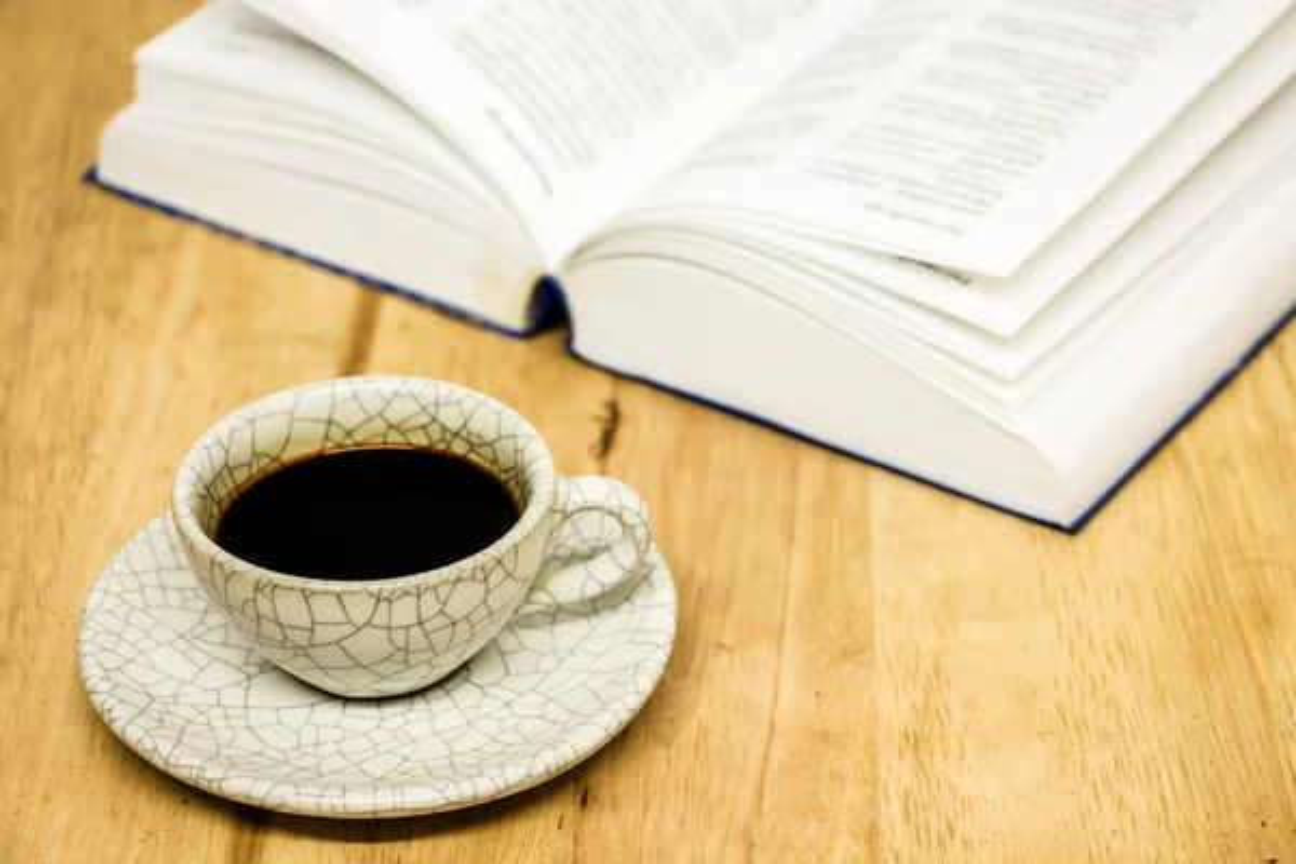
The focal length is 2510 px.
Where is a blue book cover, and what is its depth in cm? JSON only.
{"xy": [551, 314], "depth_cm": 70.3}
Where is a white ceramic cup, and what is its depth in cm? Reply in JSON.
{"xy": [422, 601], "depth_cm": 51.0}
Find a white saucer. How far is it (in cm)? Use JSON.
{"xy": [359, 741], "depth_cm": 53.0}
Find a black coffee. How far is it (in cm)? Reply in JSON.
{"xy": [368, 515], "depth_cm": 54.2}
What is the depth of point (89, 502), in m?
0.617
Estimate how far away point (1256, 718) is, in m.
0.558
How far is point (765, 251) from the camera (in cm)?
64.0
